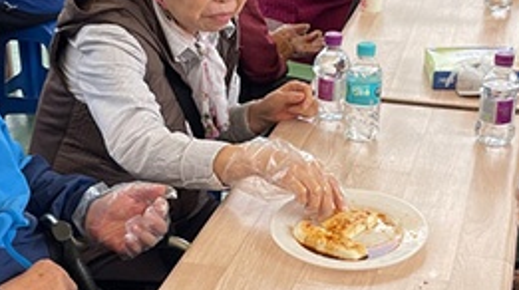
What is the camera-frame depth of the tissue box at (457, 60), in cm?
256.4
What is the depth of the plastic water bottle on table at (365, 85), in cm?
220.3
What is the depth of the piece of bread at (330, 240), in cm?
168.2
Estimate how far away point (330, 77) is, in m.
2.31
